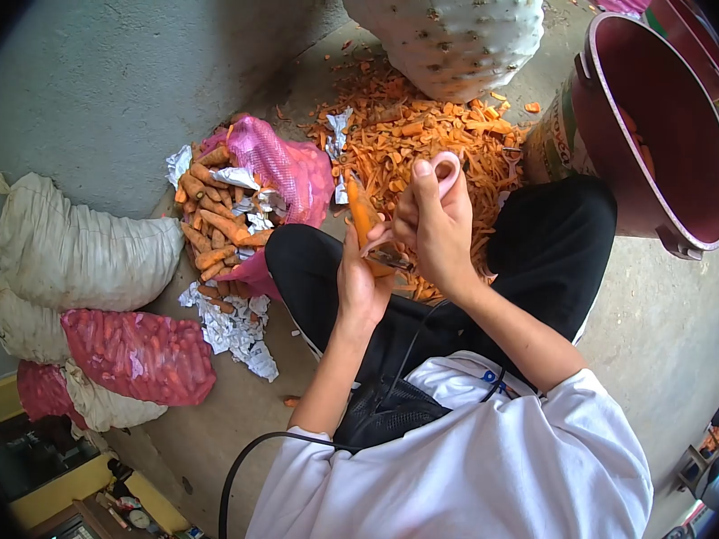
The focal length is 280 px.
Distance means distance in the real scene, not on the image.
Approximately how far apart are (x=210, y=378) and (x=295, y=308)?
0.779 metres

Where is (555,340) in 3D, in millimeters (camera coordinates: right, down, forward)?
(220, 80, 246)

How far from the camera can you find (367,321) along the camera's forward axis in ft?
1.046

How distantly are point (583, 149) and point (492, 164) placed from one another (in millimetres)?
358

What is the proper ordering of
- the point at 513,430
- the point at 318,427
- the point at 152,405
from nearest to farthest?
the point at 513,430, the point at 318,427, the point at 152,405

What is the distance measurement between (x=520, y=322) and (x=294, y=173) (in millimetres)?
545

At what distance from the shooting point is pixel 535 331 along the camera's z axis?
0.249 metres

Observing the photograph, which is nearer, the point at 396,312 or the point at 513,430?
the point at 513,430

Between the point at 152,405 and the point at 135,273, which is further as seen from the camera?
the point at 152,405

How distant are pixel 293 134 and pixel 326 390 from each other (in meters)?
0.833

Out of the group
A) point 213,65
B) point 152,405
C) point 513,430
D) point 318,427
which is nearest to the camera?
point 513,430

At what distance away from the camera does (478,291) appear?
24.3 cm

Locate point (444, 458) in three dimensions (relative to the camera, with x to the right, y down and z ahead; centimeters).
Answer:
(8.4, 19.0, 22.1)

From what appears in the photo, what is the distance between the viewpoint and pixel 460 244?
228 mm

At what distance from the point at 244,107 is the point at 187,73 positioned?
313mm

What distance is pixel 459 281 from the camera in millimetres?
237

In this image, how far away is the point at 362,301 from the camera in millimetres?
309

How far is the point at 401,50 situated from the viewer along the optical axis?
0.526m

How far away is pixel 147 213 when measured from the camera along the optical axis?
1.040 m

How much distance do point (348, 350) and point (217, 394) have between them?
1.061 metres

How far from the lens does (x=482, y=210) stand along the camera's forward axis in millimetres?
633

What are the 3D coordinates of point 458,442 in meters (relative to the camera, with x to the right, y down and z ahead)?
(0.103, 0.182, 0.236)
